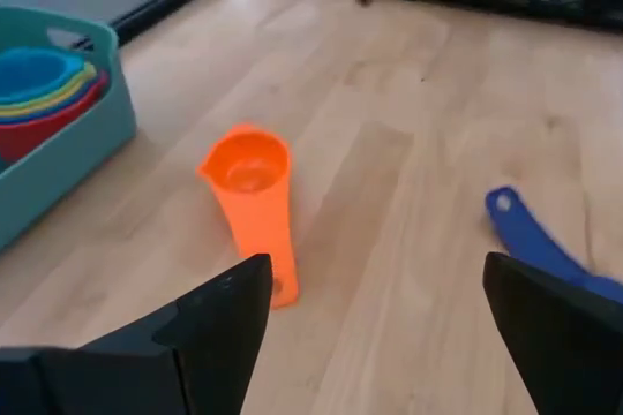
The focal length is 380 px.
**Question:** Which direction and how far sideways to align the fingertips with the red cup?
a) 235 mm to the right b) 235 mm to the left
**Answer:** b

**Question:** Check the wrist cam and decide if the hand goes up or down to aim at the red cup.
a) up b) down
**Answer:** a

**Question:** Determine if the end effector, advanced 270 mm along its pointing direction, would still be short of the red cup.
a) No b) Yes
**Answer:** a

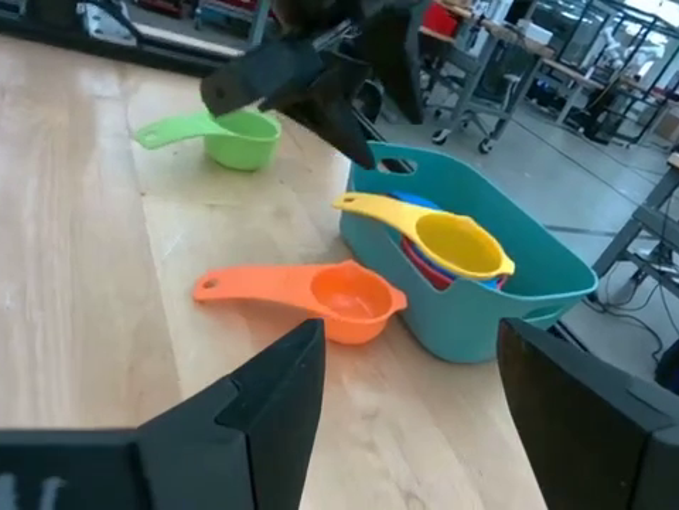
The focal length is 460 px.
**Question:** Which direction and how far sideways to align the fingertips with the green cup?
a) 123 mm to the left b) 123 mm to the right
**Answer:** a

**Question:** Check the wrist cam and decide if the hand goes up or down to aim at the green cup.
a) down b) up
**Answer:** b

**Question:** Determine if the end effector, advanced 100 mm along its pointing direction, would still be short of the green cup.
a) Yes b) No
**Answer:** a

